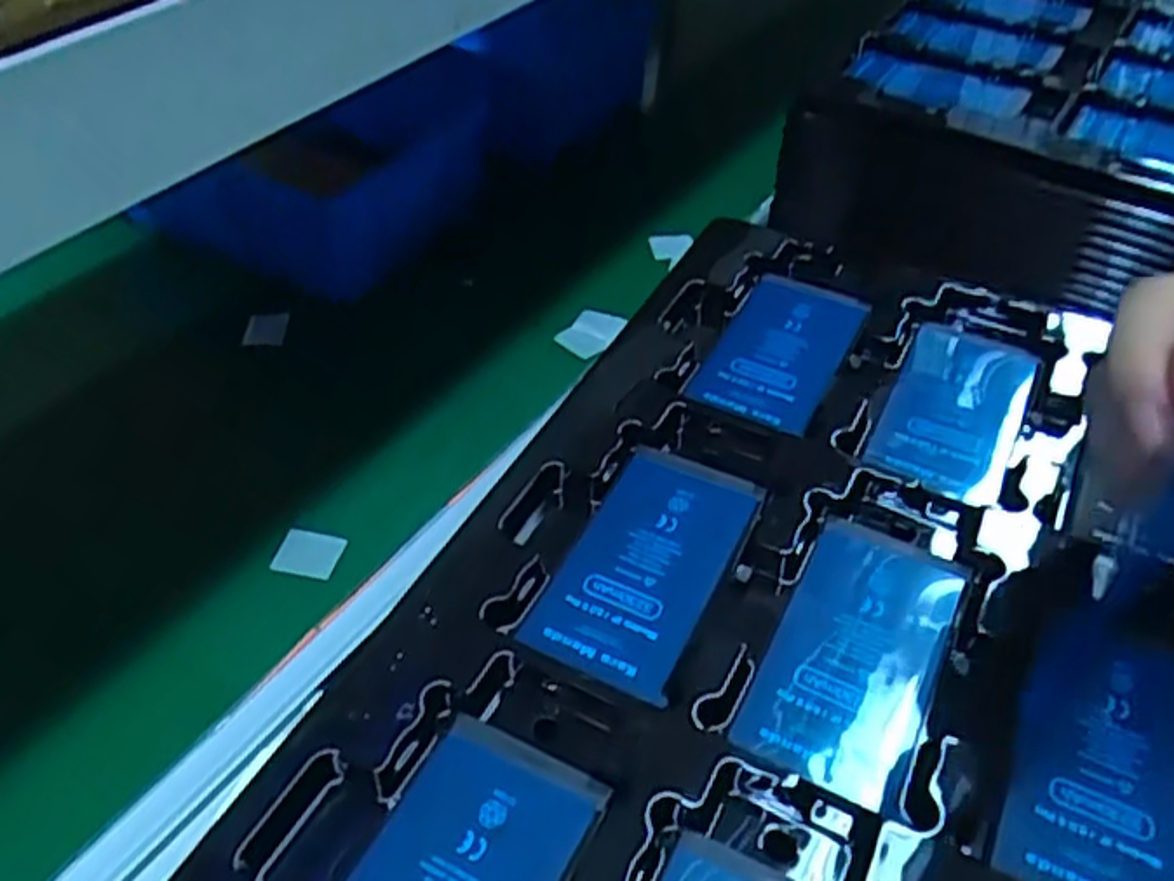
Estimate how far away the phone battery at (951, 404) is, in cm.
32.9
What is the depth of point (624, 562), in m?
0.281
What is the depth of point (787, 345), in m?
0.346
